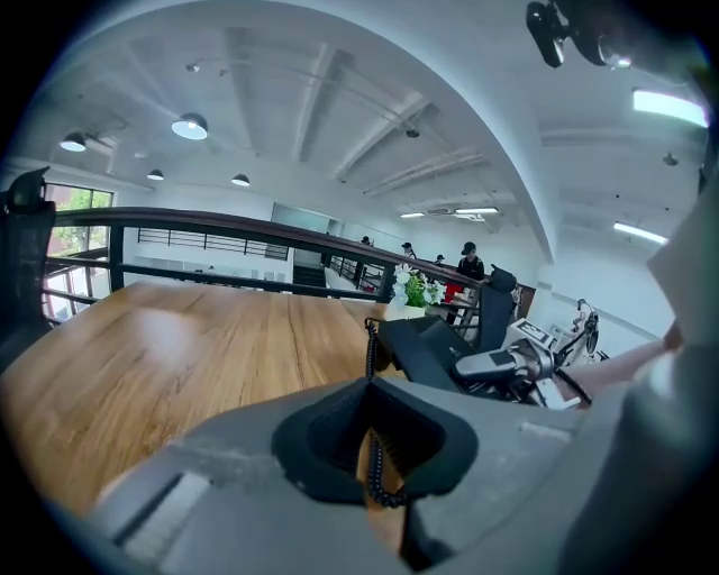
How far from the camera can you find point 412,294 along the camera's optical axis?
1.531 feet

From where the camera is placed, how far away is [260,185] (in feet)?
14.919

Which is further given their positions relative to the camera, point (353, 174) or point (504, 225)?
point (353, 174)

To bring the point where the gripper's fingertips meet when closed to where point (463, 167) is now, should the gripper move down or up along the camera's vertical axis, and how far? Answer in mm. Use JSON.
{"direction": "up", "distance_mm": 2974}

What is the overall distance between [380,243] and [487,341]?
5.678 m

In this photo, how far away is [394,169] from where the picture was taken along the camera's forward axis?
4262 millimetres

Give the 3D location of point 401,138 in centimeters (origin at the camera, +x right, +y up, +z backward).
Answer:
(87.1, 347.0, -295.9)

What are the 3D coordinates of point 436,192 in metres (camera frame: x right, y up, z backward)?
(2.293, 3.149, -4.575)

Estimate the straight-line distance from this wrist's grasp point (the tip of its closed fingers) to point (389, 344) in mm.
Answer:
119

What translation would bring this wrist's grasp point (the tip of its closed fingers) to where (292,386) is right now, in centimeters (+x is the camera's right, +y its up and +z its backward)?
(-12.0, -9.7, -13.2)

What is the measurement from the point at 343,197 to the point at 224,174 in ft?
13.532

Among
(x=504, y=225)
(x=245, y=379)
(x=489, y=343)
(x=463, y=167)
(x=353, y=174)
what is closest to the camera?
(x=245, y=379)

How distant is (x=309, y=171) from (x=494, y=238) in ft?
21.117

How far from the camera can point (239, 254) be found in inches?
187.50

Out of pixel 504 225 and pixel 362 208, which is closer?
pixel 504 225

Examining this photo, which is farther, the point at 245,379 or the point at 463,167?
the point at 463,167

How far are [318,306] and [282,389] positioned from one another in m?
0.380

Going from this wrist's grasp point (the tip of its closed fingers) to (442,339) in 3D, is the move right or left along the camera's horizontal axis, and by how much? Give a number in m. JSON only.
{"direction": "right", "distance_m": 0.111}

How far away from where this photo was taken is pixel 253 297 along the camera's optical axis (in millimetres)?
502

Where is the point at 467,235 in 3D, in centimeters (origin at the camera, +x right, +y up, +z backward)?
(332.6, 185.2, -471.1)

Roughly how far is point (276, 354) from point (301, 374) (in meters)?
0.071

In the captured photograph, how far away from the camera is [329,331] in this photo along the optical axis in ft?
1.458

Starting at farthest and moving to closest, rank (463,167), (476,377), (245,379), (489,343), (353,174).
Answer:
(353,174)
(463,167)
(489,343)
(245,379)
(476,377)

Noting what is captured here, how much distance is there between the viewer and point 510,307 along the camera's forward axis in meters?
1.132

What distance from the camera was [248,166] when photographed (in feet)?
13.532

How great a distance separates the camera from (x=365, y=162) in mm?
4308

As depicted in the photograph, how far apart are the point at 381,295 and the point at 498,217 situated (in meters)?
5.684
